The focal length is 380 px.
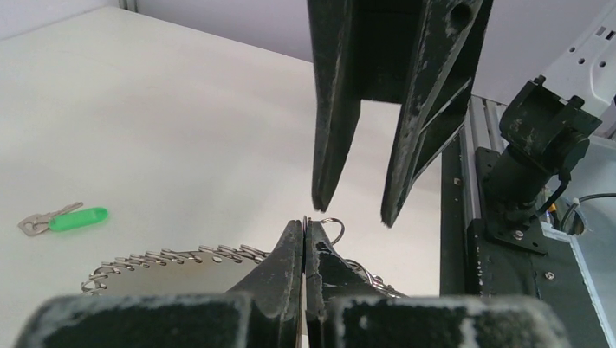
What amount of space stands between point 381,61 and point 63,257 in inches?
12.11

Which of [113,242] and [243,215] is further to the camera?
[243,215]

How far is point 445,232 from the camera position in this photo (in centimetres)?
44.0

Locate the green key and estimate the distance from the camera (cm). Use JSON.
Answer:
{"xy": [69, 221], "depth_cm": 34.1}

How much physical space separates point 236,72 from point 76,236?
15.55 inches

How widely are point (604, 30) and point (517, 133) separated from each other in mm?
122

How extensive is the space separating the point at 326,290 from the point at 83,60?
0.65 metres

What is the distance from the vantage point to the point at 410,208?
1.478ft

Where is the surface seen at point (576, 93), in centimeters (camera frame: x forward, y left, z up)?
(37.7, -27.3, 8.2)

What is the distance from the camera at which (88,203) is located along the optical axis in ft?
1.21

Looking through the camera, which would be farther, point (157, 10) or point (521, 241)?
point (157, 10)

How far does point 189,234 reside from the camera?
0.36 meters

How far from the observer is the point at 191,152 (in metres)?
0.46

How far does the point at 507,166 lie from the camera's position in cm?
45.1

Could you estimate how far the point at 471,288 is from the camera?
14.75 inches

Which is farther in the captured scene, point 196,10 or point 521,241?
point 196,10

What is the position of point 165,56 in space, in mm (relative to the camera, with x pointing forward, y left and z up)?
(644, 242, 200)

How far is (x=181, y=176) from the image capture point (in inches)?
16.63
